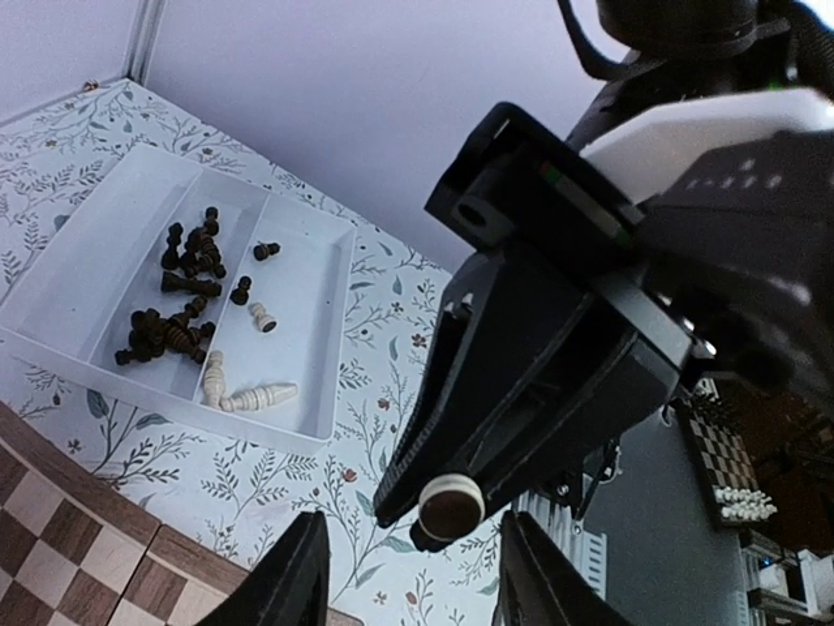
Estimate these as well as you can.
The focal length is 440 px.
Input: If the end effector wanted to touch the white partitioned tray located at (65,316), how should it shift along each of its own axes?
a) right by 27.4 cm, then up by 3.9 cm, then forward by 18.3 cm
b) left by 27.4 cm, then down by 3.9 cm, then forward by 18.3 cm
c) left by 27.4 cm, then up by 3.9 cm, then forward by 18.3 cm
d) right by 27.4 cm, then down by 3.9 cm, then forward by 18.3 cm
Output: b
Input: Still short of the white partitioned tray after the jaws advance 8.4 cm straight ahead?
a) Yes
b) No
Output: a
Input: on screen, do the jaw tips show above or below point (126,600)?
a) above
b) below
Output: a
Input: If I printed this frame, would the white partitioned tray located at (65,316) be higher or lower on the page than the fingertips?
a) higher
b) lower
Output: a
